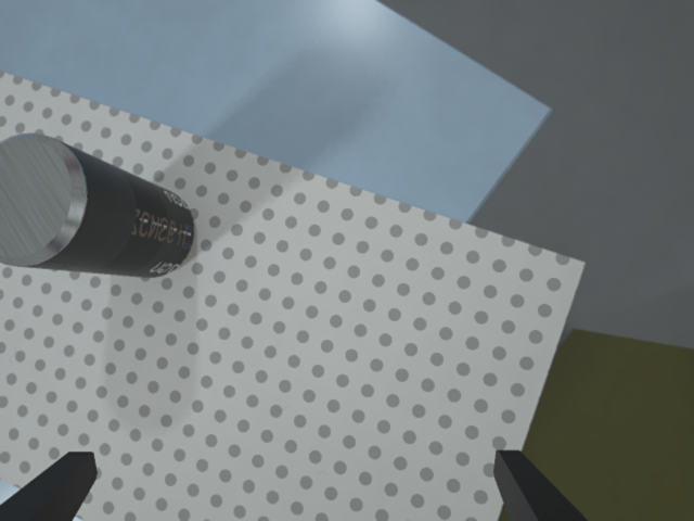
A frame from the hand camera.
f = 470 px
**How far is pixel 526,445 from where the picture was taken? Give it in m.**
roughly 0.876 metres

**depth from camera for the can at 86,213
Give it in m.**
roughly 0.224 metres

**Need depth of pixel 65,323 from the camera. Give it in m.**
roughly 0.347 metres

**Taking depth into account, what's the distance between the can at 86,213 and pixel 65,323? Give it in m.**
roughly 0.165 metres

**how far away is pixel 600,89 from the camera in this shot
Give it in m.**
roughly 1.107 metres

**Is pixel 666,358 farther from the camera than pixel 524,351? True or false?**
true

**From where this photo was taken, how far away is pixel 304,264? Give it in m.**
roughly 0.326 metres

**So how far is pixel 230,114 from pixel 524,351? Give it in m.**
roughly 0.264 metres

